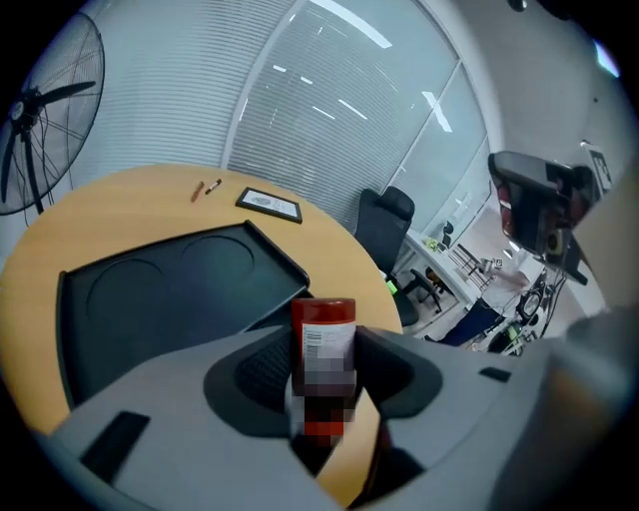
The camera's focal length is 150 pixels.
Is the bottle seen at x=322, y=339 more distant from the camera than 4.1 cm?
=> Yes.
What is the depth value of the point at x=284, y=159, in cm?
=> Approx. 72.6 cm.
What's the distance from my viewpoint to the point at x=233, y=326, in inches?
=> Approx. 4.4 in.
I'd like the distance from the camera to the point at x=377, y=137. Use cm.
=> Approx. 78.7 cm.
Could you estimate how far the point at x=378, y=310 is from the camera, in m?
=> Approx. 0.311 m.
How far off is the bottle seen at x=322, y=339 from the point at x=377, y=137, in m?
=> Approx. 1.128 m.
